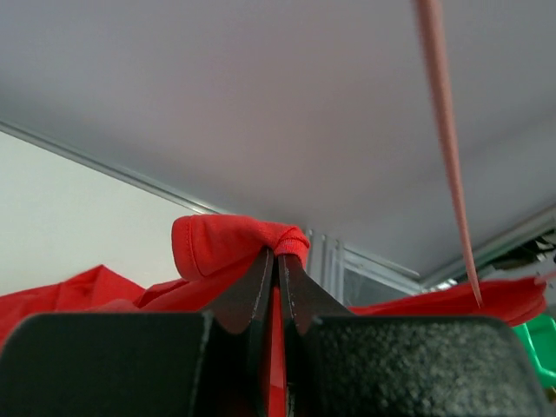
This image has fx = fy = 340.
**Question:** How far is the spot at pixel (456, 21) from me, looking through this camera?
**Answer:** Around 36.9 centimetres

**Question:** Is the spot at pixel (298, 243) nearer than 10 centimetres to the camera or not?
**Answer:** No

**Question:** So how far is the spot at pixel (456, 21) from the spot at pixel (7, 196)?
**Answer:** Around 60.0 centimetres

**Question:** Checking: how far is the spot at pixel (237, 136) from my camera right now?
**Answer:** Around 53.5 centimetres

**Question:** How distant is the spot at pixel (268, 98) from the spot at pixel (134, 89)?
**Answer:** Around 20.0 centimetres

